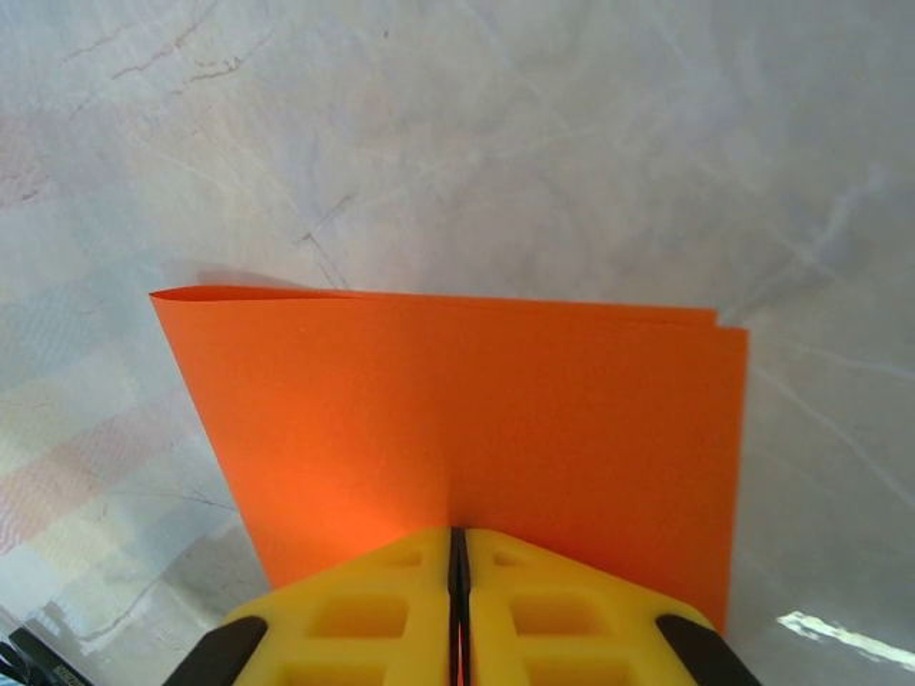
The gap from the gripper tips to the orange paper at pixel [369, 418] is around 2.8 centimeters.
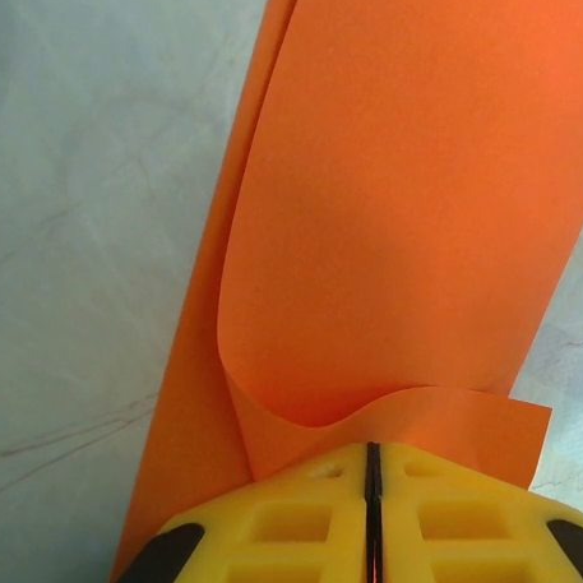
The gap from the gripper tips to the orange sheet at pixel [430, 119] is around 6.3 centimeters.
